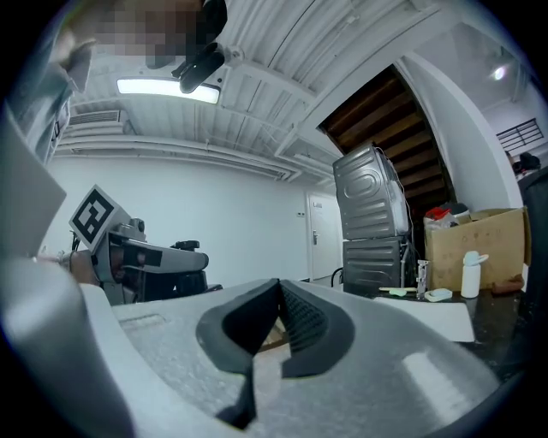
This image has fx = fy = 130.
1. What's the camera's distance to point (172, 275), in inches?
5.4 inches
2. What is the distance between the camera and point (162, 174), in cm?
165.7 centimeters
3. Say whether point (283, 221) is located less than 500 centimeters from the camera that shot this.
Yes
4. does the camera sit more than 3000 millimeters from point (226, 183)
No
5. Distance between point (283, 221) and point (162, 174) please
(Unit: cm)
233.7 centimeters
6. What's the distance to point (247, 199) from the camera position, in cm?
228.3 centimeters
